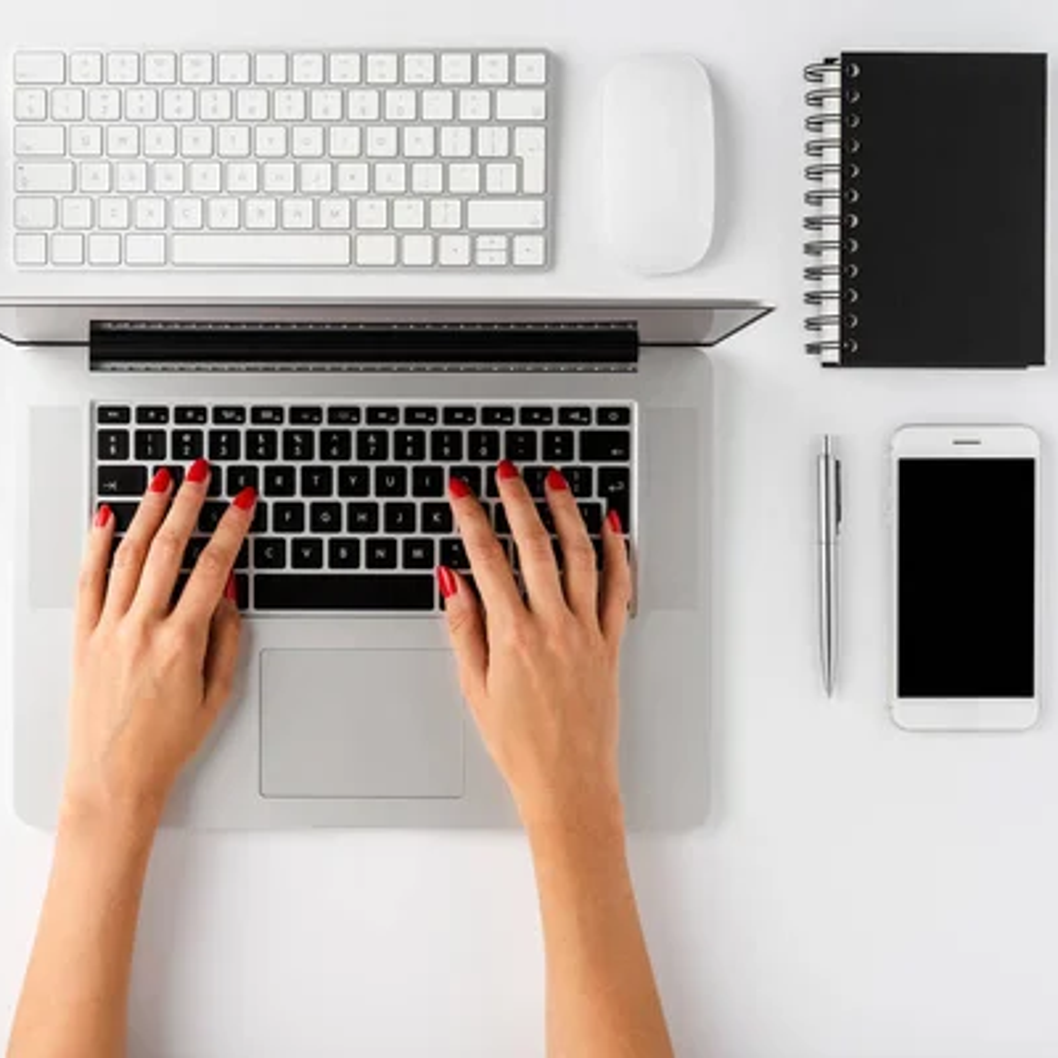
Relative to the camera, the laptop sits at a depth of 29 in.
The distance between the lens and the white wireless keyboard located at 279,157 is 30 in.
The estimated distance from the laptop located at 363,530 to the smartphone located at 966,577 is 12 in.
